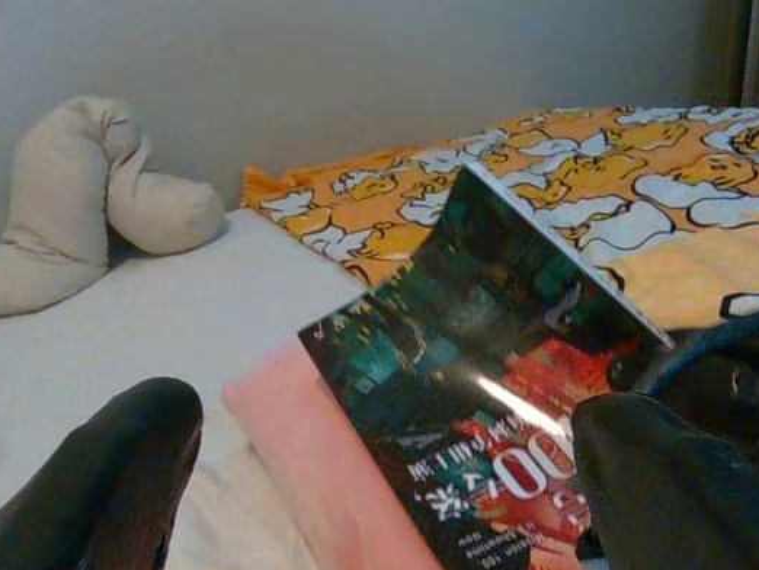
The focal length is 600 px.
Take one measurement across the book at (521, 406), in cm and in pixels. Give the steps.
True span: about 13.0 cm
Endpoints: (412, 516), (627, 301)
Span in pixels = sqrt((627 - 412)^2 + (516 - 301)^2) = 304 px
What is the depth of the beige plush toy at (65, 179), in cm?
99.8
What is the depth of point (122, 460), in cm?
7.4
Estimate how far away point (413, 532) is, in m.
0.252
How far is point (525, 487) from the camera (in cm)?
25.2
